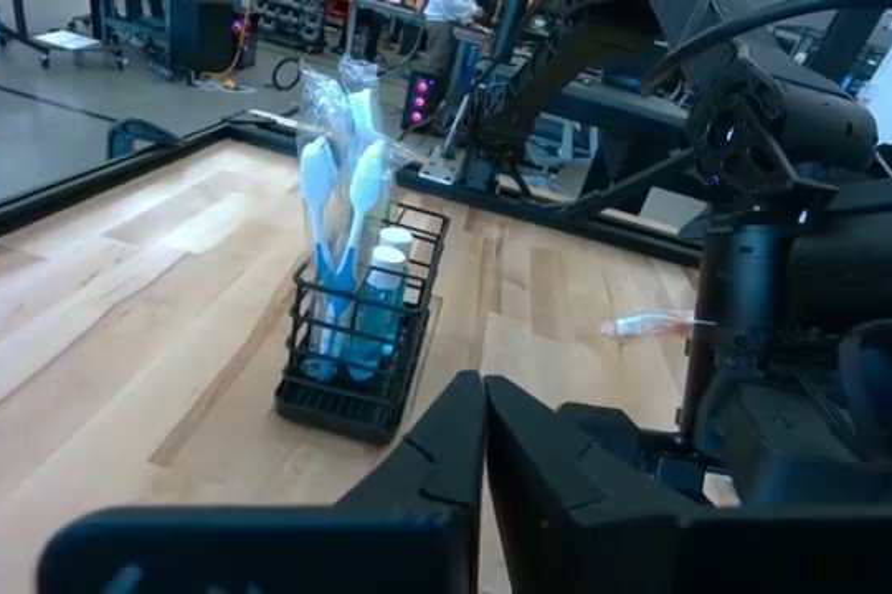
Is the holder at x=351, y=406 less than 20 cm from the gripper's fingertips? -> no
